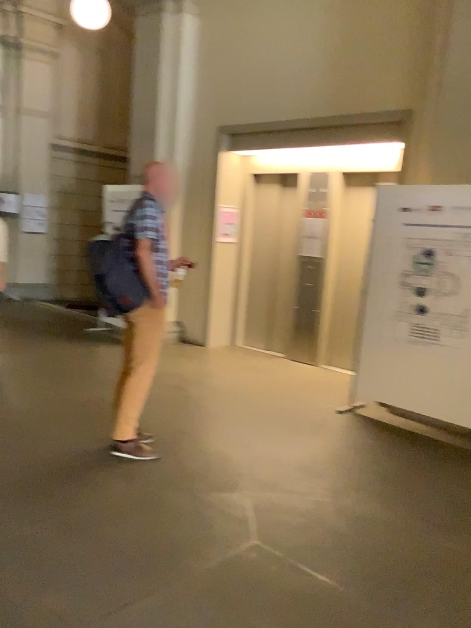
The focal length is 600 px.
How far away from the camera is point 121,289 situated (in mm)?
3582

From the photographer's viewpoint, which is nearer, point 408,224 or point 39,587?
point 39,587

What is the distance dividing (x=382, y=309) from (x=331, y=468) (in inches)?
63.8

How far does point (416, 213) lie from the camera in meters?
4.81

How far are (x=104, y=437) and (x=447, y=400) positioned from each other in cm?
260

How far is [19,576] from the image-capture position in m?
2.45

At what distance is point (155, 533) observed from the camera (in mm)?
2887

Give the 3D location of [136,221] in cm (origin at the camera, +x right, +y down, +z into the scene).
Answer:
(-60, -56, 363)

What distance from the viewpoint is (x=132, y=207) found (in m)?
3.69

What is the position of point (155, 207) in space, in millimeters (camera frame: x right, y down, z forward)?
(-496, -662, 3736)

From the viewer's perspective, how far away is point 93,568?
8.39 ft

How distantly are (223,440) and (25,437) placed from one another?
4.43ft

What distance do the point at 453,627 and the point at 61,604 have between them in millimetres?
1536

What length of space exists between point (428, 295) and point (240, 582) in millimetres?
2931

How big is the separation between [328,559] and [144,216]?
85.9 inches

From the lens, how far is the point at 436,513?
11.0 ft

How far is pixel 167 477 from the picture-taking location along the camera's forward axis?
11.7 feet

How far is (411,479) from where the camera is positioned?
380cm

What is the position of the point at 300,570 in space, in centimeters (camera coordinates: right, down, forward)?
(29, 115, 267)
